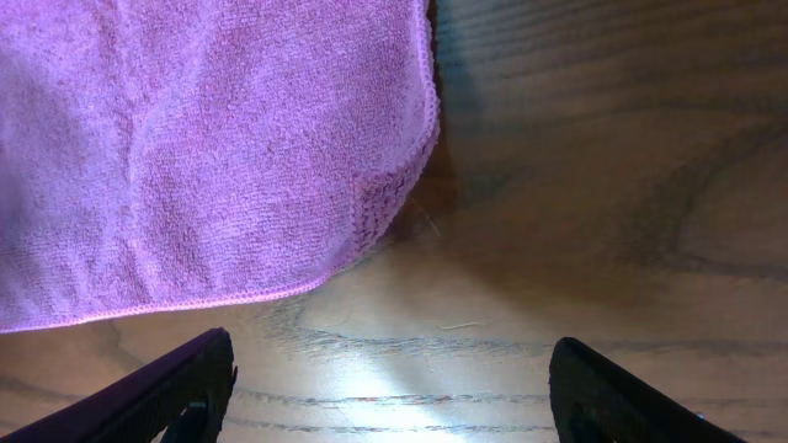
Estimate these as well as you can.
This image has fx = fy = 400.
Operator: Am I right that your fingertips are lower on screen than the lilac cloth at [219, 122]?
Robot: Yep
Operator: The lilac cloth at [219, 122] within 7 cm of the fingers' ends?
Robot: Nope
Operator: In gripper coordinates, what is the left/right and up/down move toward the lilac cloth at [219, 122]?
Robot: Left: 7.3 cm, up: 3.8 cm
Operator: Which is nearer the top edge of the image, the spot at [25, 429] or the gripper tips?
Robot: The gripper tips
